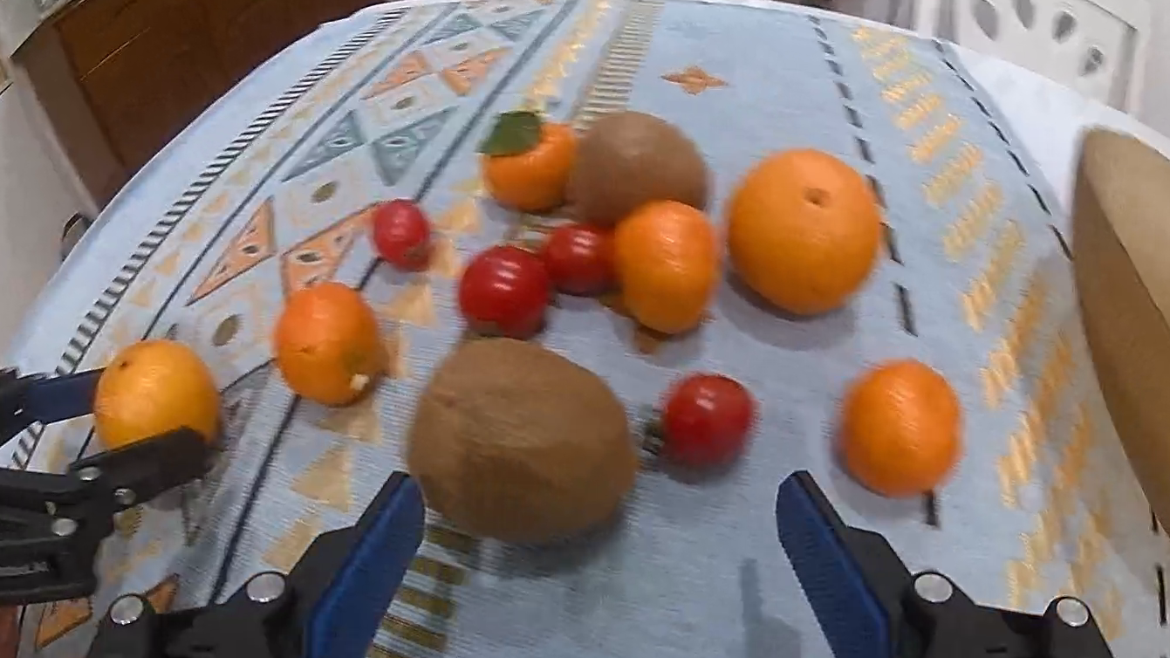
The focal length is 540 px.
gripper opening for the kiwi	58mm
